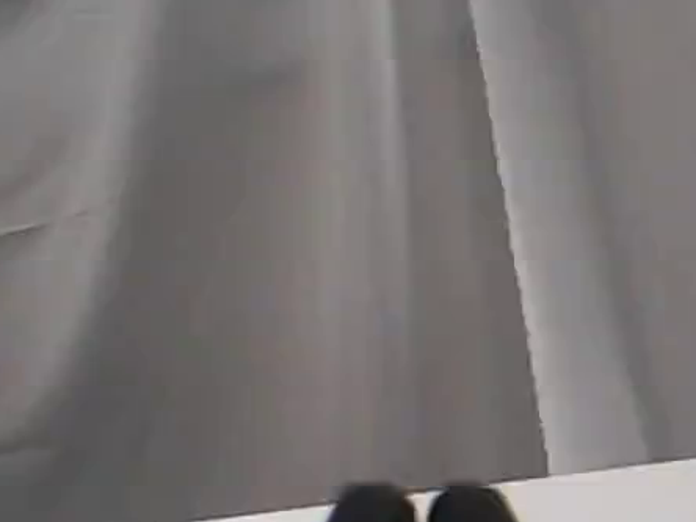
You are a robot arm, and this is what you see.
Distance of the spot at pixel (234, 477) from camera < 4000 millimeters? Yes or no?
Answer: Yes.
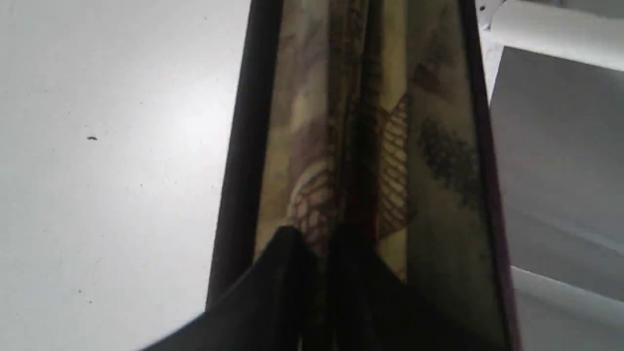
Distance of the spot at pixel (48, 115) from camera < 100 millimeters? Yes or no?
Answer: No.
